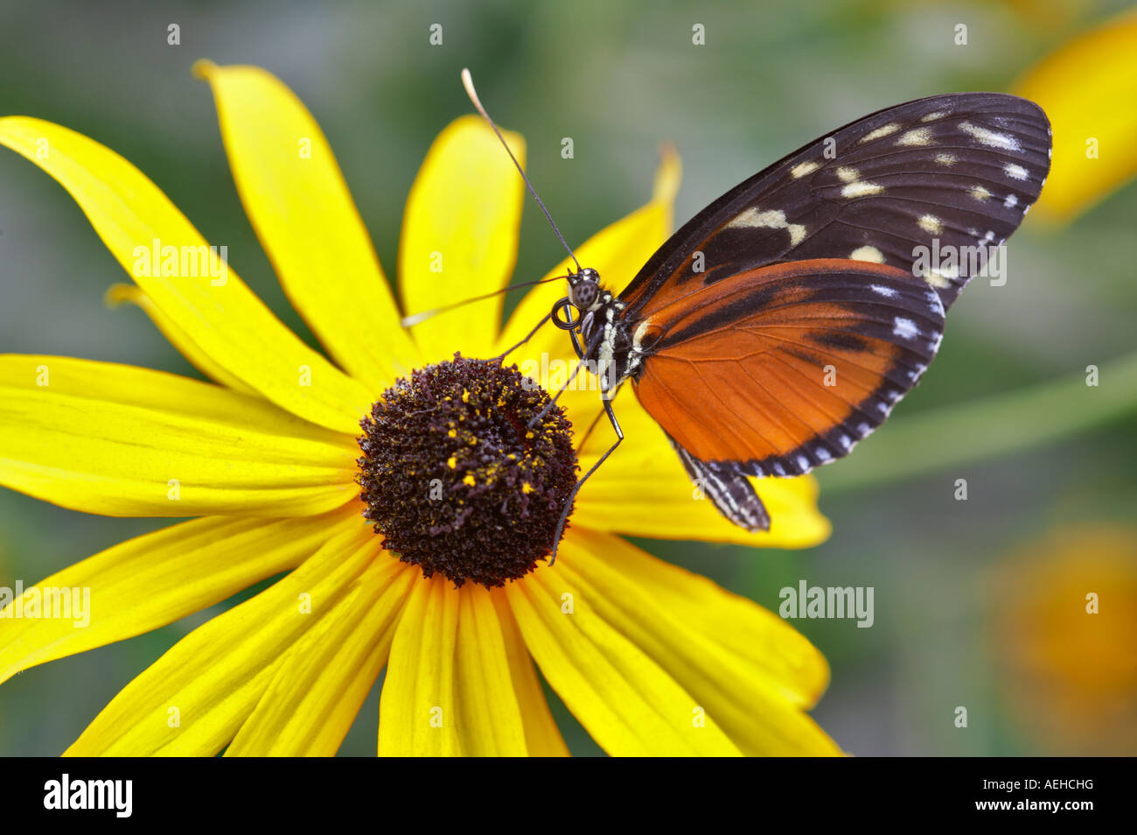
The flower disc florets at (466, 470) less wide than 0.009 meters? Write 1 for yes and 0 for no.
0
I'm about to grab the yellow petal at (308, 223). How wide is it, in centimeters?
0.9 centimeters
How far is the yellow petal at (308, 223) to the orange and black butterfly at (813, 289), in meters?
0.047 meters
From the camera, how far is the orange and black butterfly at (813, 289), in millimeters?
142 millimeters
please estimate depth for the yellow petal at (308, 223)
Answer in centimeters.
14.7 centimeters
